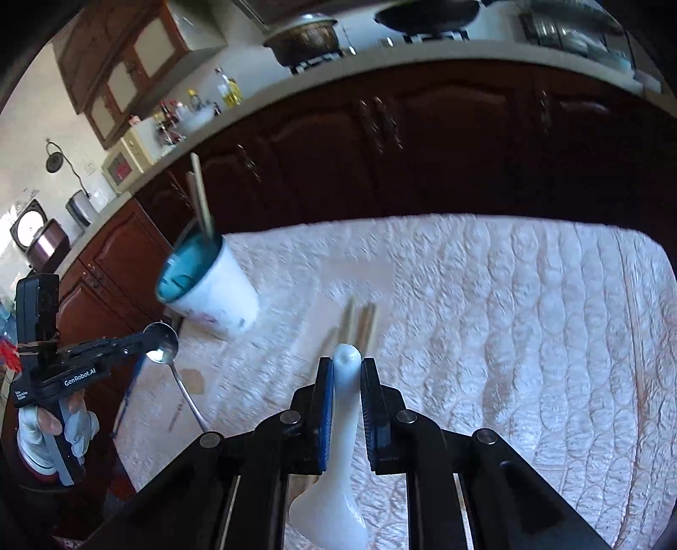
> Which would the camera see as farther away: the white ceramic spoon at (343, 427) or the metal spoon at (163, 349)?
the metal spoon
> How much extra distance from the camera does pixel (260, 257) have compared with pixel (329, 236) (cm)?
about 5.3 cm
> Are the camera and pixel (196, 398) separated by more than 10 cm?
yep
> Determine the distance from pixel (531, 477) to the metal spoon at (163, 349). [cm]
about 28.6 cm
> camera distance: pixel (207, 120) less than pixel (150, 336)?
nope
